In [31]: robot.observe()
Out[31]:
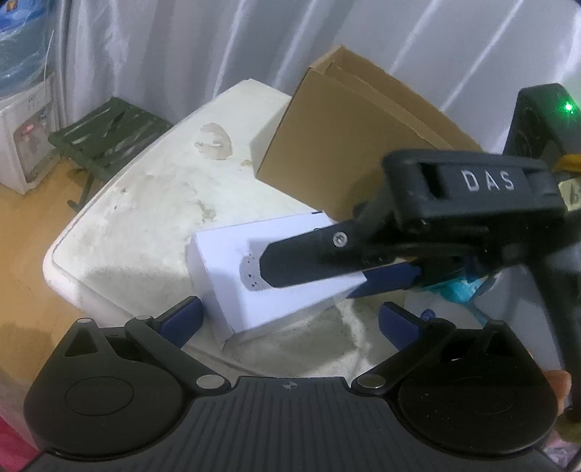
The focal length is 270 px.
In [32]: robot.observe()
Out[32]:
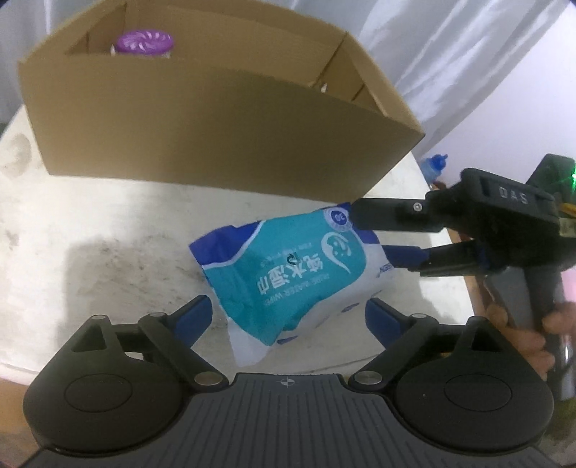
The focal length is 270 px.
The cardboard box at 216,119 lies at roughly 6.2 in from the camera.
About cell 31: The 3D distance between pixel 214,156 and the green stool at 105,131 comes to 19.5 in.
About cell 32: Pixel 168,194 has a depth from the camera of 7.8 in.
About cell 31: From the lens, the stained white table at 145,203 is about 7.0 in away.
